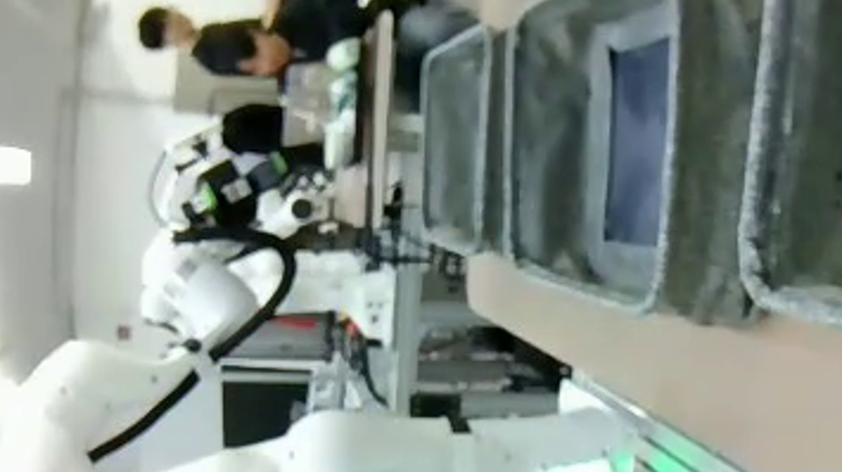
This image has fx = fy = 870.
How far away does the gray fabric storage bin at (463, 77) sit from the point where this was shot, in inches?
39.5 inches
